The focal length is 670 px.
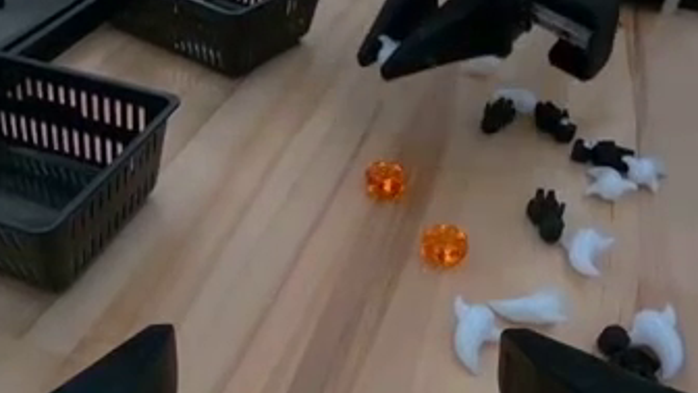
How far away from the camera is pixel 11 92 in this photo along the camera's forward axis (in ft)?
1.179

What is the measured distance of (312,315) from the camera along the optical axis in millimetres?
302

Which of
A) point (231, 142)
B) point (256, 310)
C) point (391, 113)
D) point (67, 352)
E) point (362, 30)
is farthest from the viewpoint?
point (362, 30)

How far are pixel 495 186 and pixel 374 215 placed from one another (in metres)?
0.077

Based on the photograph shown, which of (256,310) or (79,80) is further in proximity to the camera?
(79,80)

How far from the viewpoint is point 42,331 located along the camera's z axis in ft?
0.912

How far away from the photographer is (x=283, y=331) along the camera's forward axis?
0.959ft

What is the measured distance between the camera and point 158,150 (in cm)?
33.6

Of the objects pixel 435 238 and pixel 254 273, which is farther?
pixel 435 238

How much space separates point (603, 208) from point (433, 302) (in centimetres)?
12.9

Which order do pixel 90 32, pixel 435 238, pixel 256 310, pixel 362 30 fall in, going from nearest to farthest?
pixel 256 310, pixel 435 238, pixel 90 32, pixel 362 30

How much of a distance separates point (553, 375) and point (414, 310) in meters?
0.219

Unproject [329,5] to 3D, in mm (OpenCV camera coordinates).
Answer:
(-17, -156, 564)

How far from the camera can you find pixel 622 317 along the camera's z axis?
1.044 feet

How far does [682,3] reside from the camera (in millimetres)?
617

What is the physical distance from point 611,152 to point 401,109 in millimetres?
130

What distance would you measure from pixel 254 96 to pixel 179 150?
0.076 meters

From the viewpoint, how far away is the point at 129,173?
30.9 cm

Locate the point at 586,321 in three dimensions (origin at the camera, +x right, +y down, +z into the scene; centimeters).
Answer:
(11.0, 5.8, 31.5)

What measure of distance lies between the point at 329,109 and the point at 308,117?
0.018 m

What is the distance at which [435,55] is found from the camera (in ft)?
1.287

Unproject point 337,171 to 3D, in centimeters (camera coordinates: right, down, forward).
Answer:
(-0.7, -1.4, 38.8)

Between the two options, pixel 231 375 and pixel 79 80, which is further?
pixel 79 80
